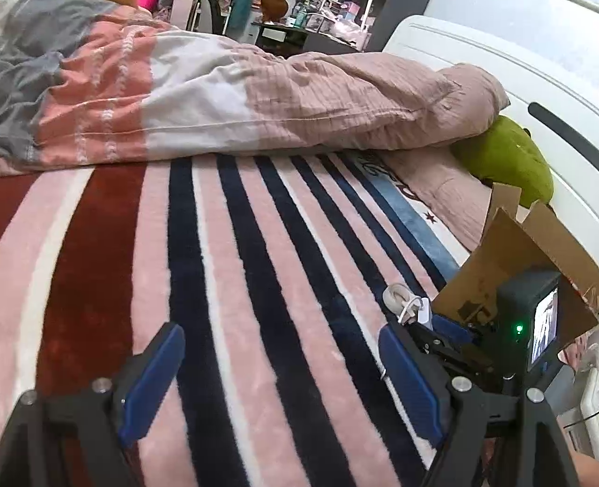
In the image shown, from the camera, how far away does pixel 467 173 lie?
665 mm

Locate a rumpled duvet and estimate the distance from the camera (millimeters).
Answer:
[188, 85], 339 millimeters

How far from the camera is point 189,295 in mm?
223

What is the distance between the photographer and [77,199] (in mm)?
246

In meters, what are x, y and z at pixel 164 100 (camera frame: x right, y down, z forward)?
(-0.178, -0.194, 0.322)

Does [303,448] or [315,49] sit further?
[315,49]

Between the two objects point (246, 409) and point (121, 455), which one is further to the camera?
point (246, 409)

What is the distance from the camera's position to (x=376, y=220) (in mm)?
443

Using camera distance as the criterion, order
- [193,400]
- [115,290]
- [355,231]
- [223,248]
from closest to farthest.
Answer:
1. [193,400]
2. [115,290]
3. [223,248]
4. [355,231]

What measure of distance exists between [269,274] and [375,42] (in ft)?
4.939

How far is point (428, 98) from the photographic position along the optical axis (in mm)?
463

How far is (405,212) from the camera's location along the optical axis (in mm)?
510

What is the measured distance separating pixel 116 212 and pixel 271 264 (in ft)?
0.571

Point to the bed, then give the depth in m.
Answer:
(235, 258), 0.275 m

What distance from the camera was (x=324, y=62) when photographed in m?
0.478

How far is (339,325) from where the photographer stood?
261 millimetres

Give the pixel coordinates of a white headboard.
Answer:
[565,127]

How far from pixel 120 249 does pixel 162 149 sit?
0.177 metres

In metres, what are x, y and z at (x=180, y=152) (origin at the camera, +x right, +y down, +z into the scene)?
(-0.164, -0.127, 0.362)

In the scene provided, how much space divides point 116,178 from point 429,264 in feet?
1.474
